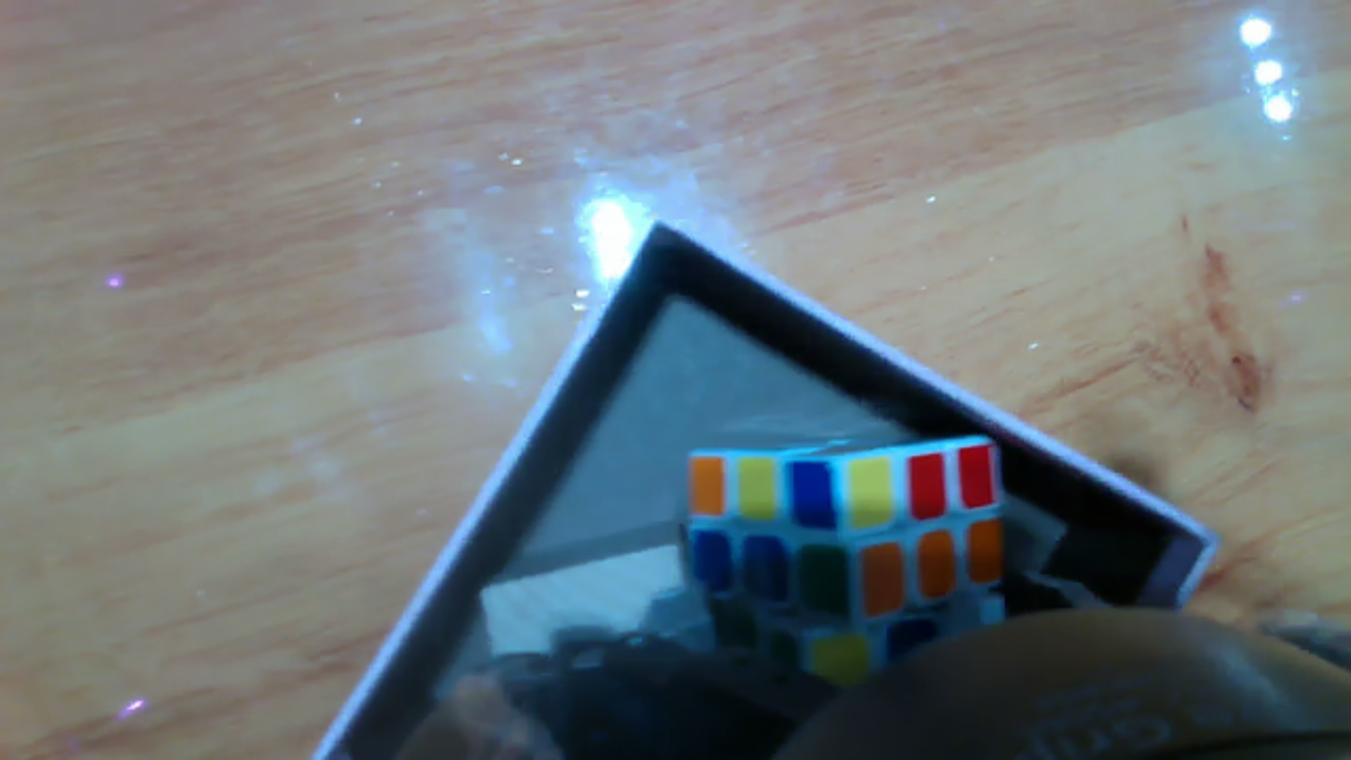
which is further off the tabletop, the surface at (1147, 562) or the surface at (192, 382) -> the surface at (1147, 562)
